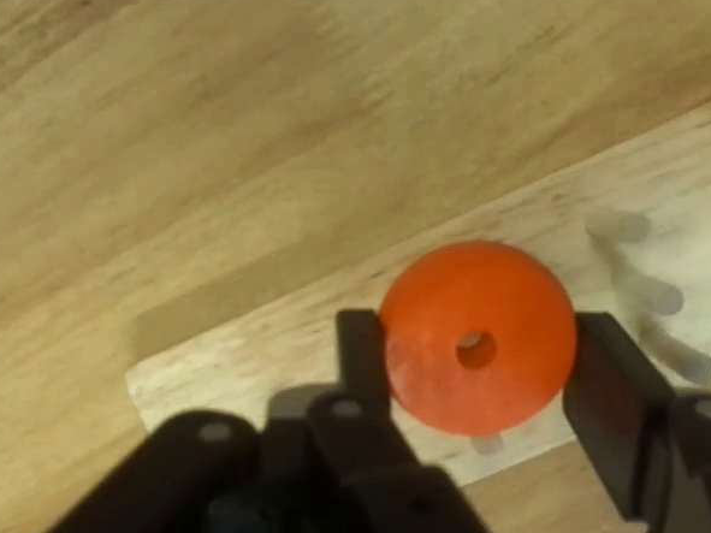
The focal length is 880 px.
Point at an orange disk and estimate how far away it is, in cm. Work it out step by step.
Position in the image: (478, 292)
Opposite edges: (467, 242), (494, 435)
Size in the image = √((494 − 467)² + (435 − 242)²) = 195 px
Physical size ≈ 3.6 cm
Depth = focal length × physical size ÷ size in the image = 880 × 3.6 ÷ 195 = 16.2 cm
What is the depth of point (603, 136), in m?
0.19
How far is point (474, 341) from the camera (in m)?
0.17
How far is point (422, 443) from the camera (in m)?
0.20
